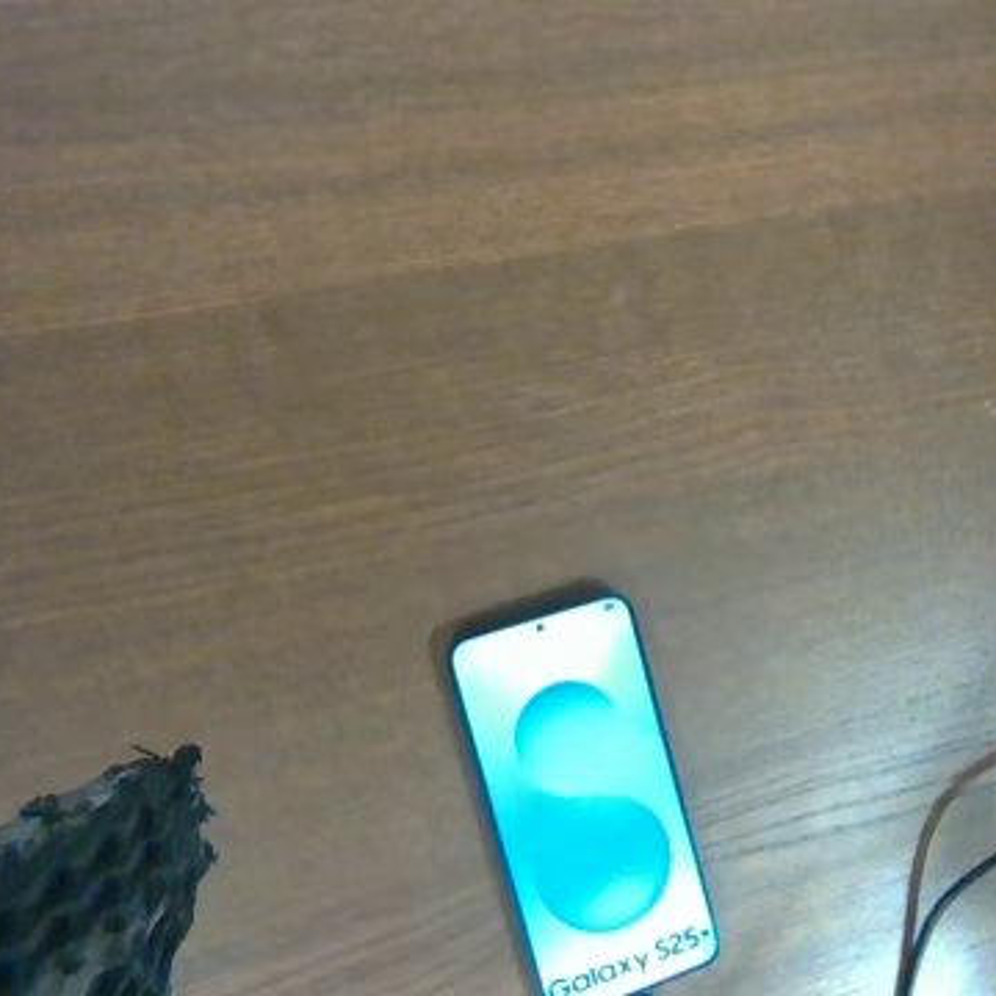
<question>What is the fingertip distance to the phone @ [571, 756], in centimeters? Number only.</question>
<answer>26.5</answer>
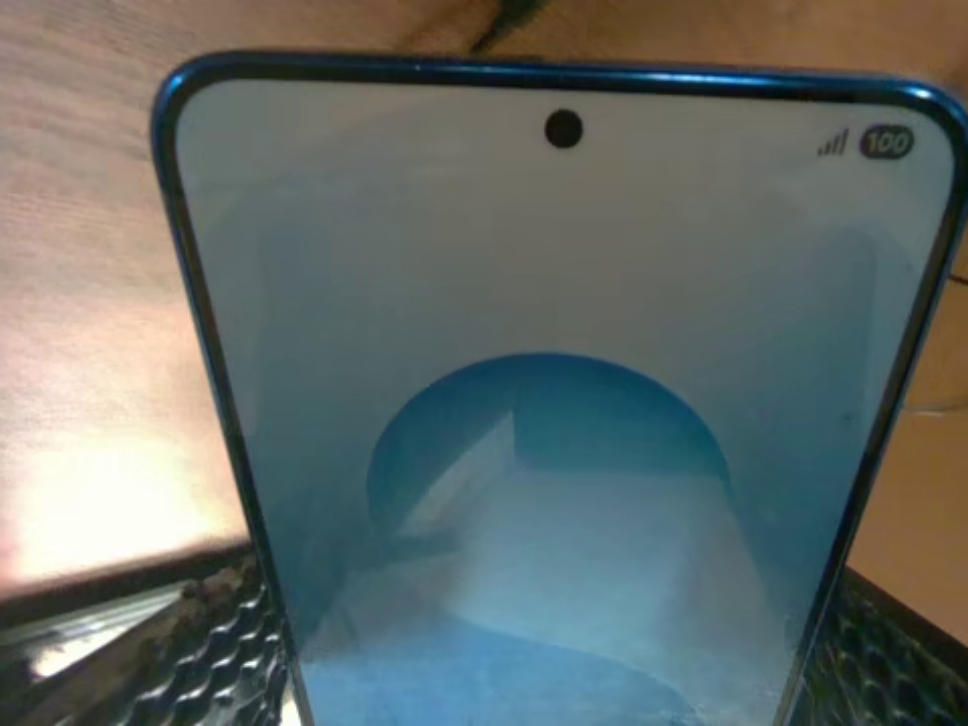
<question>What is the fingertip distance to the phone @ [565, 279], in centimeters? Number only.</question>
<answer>5.2</answer>
